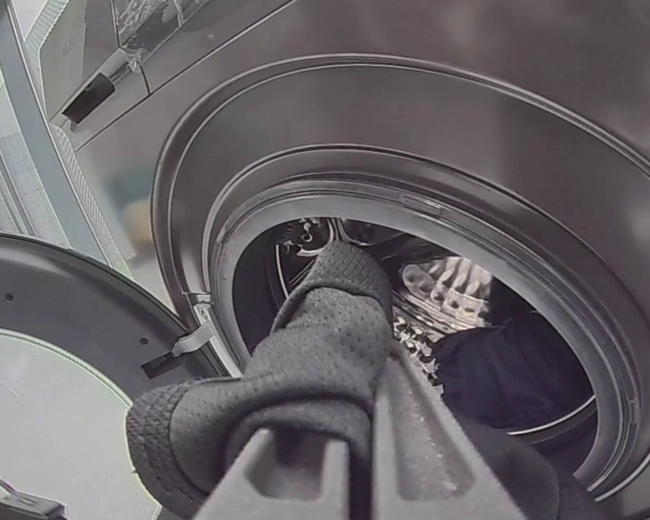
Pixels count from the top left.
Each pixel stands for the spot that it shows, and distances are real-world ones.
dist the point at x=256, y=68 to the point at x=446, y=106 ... 10.4 centimetres
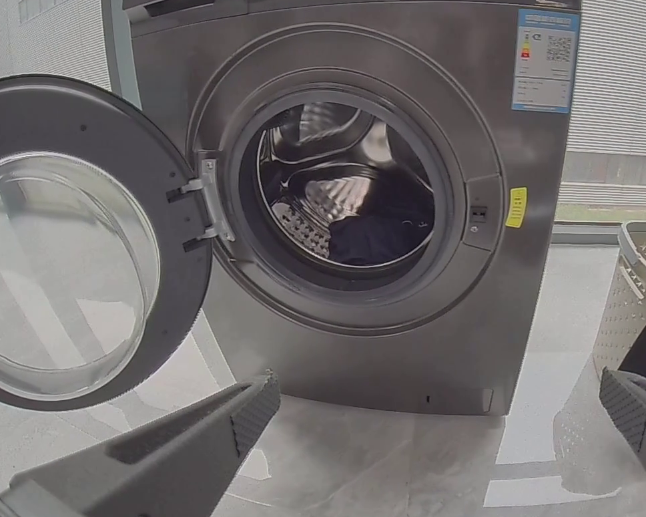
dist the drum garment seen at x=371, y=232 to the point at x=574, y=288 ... 71.2 centimetres
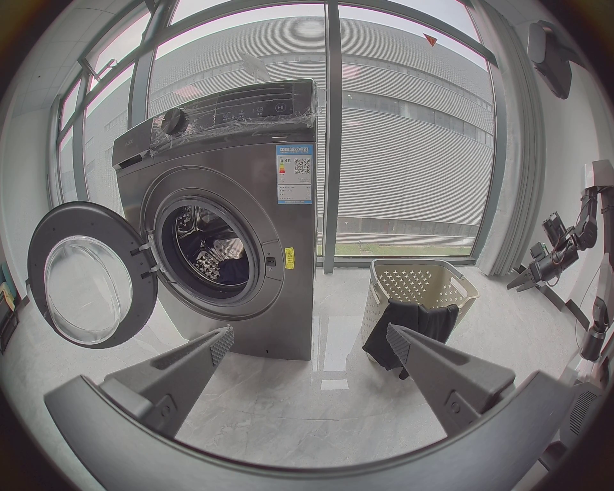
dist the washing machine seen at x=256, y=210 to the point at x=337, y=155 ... 70.1 centimetres
